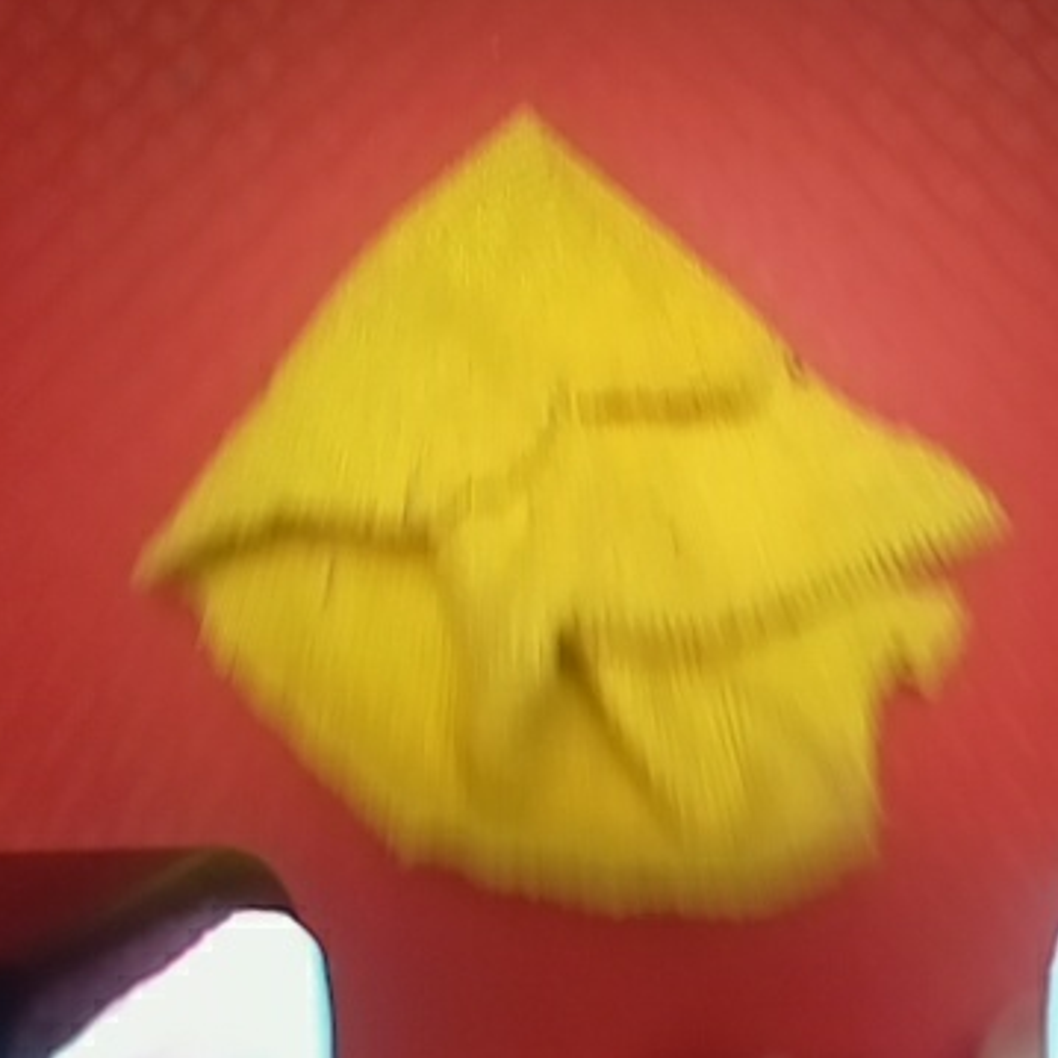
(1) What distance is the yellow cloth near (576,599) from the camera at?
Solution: About 16.7 cm
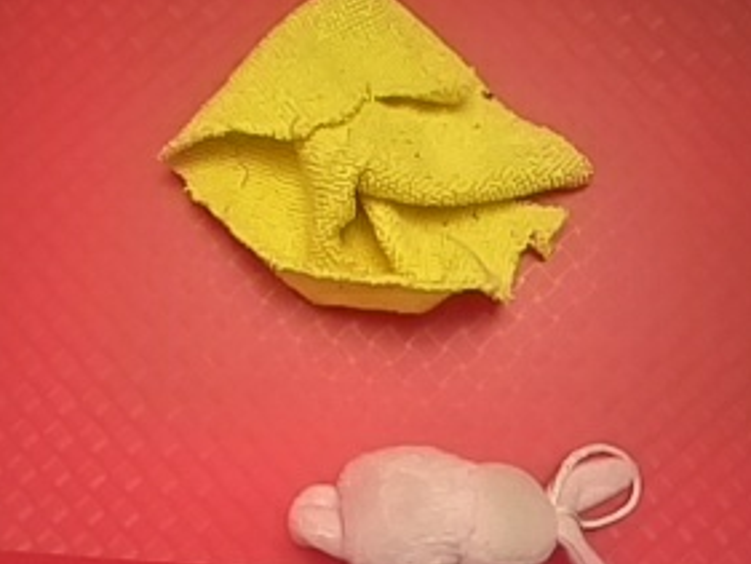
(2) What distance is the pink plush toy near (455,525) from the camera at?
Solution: About 25.0 cm
